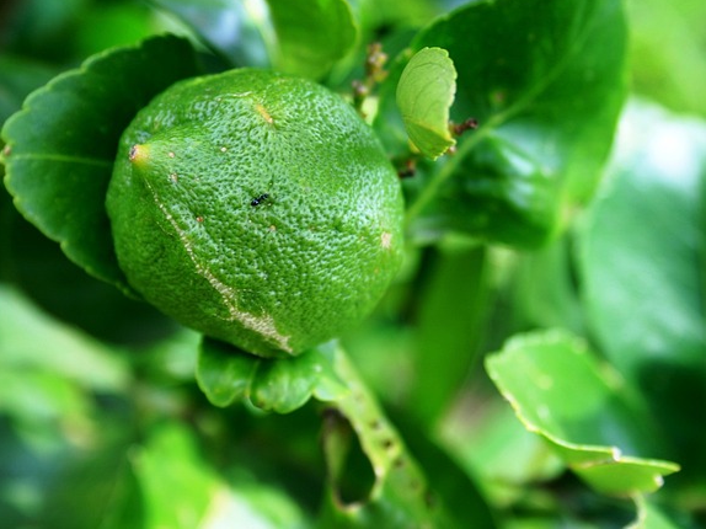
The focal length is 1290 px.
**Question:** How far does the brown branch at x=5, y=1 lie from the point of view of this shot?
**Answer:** Estimated at 36.1 cm.

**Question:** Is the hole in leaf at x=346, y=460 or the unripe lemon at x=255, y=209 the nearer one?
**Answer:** The unripe lemon, by the look of it.

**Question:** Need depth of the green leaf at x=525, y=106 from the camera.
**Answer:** 27.2 cm.

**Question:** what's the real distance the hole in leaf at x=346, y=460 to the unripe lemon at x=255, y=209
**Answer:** About 8.3 cm.

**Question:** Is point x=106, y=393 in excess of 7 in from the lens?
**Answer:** Yes

